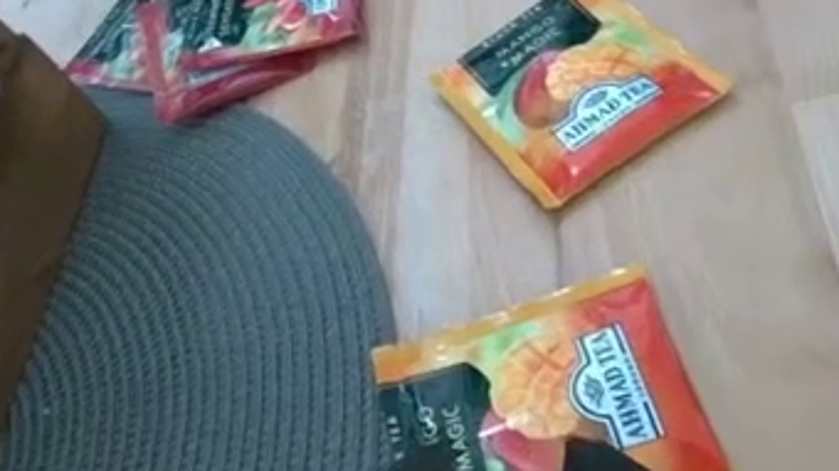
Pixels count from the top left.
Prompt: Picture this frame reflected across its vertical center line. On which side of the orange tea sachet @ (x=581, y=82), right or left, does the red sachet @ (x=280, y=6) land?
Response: Right

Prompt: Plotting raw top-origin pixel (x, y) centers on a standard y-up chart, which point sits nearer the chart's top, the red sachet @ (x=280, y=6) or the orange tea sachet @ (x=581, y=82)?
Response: The orange tea sachet

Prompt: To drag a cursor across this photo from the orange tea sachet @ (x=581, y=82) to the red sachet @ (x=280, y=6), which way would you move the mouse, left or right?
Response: Left

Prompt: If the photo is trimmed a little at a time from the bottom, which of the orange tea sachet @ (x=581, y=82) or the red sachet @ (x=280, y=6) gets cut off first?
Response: The orange tea sachet

